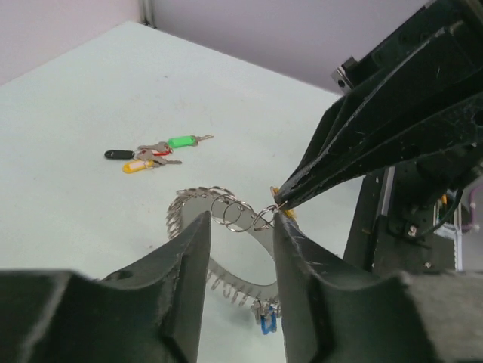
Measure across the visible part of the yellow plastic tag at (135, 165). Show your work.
Actual size ≈ 5.0 cm
Endpoints: (123, 169), (153, 161)
Size in the image = √((153 − 123)² + (169 − 161)²) = 31 px
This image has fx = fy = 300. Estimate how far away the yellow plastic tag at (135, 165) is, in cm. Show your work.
Depth = focal length × actual size / size in the image = 300 × 5.0 / 31 = 48.4 cm
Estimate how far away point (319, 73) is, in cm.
75.0
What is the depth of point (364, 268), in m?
0.427
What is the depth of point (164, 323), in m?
0.064
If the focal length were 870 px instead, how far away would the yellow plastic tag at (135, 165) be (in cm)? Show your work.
Depth = focal length × actual size / size in the image = 870 × 5.0 / 31 = 140.3 cm
